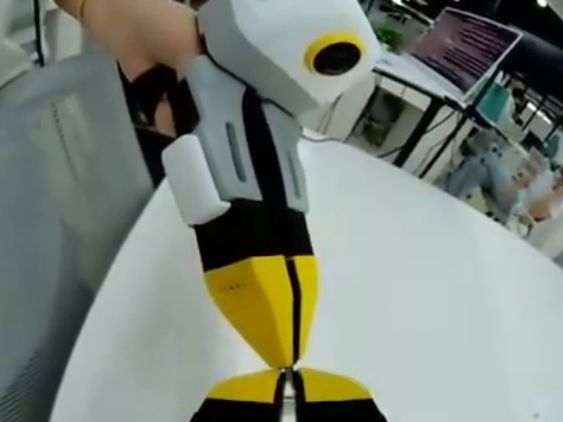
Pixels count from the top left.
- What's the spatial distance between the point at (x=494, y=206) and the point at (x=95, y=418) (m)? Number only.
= 2.284
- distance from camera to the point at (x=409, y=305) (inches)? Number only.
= 12.1
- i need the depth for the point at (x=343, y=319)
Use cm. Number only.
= 26.6
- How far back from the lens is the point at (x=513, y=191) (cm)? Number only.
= 157.6
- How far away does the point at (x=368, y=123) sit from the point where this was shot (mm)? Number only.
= 2459
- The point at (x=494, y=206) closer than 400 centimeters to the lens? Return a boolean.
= True
